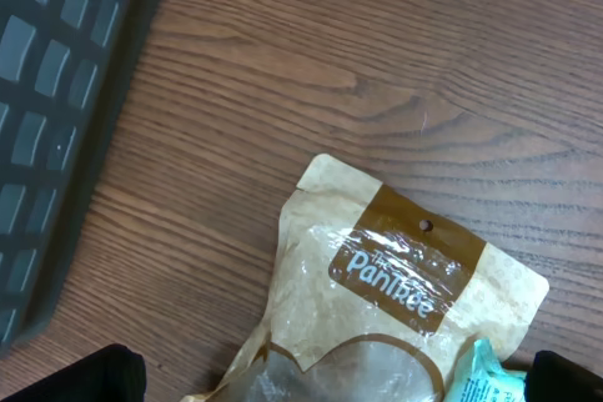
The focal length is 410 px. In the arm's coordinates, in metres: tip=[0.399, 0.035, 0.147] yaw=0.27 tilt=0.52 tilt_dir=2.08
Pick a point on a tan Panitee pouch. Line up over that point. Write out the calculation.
Tan Panitee pouch: at (395, 287)
Spot straight below the gripper: (360, 297)
Error right in the picture ≈ 0.019 m
Error up in the picture ≈ 0.005 m
Picture right, in the arm's axes = (cos(yaw), sin(yaw)) = (cos(0.27), sin(0.27)) = (0.964, 0.267)
Picture up, in the arm's axes = (-sin(yaw), cos(yaw)) = (-0.267, 0.964)
Move = error right × picture right + error up × picture up = 0.019 × (0.964, 0.267) + 0.005 × (-0.267, 0.964) = (0.017, 0.010) m
Goal = tip + move = (0.399, 0.035) + (0.017, 0.010) = (0.416, 0.045) m
Length of the move = √(0.017² + 0.010²) = 0.01972 m
Lined up already (within 0.02 m)? 0.01972 < 0.02, so yes
